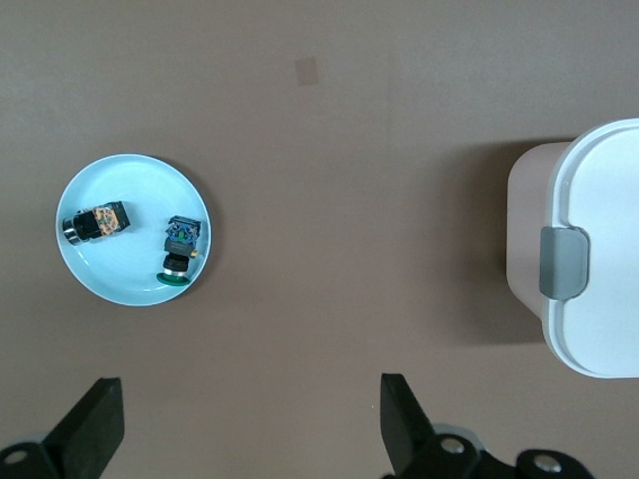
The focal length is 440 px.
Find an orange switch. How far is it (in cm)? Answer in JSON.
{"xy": [99, 222], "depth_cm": 50.4}
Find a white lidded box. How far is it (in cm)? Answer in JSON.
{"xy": [593, 248], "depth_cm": 37.4}
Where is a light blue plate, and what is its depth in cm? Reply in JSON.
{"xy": [131, 177], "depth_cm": 52.1}
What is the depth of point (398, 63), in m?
0.495
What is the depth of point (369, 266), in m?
0.538
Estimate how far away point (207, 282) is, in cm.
54.5
